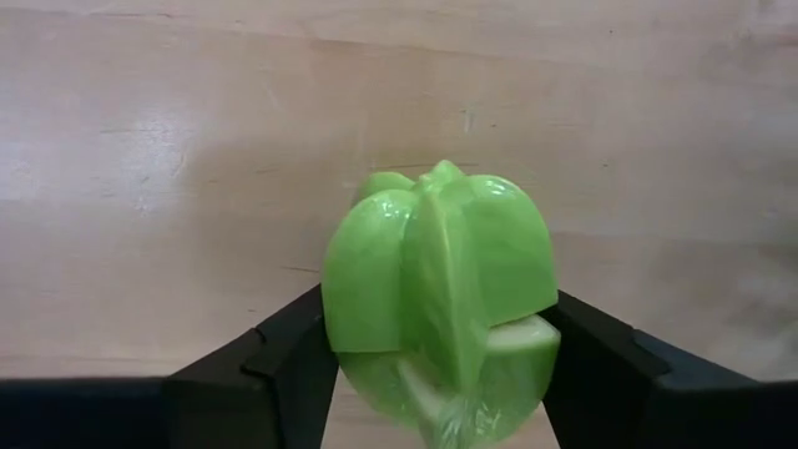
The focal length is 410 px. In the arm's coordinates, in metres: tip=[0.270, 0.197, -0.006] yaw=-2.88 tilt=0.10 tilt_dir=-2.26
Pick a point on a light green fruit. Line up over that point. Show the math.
Light green fruit: pixel (437, 299)
Going straight down, the gripper lands at: (438, 299)
Gap right in the picture ≈ -0.006 m
Gap up in the picture ≈ 0.014 m
Picture right, in the arm's axes = (cos(yaw), sin(yaw)) = (cos(-2.88), sin(-2.88)) = (-0.966, -0.259)
Picture up, in the arm's axes = (-sin(yaw), cos(yaw)) = (0.259, -0.966)
Move = gap right × picture right + gap up × picture up = -0.006 × (-0.966, -0.259) + 0.014 × (0.259, -0.966) = (0.009, -0.012) m
New position = tip + move = (0.270, 0.197) + (0.009, -0.012) = (0.279, 0.185) m
Distance to move = √(0.009² + (-0.012)²) = 0.015 m
Lined up before moving (within 0.02 m)? 0.015 < 0.02, so yes
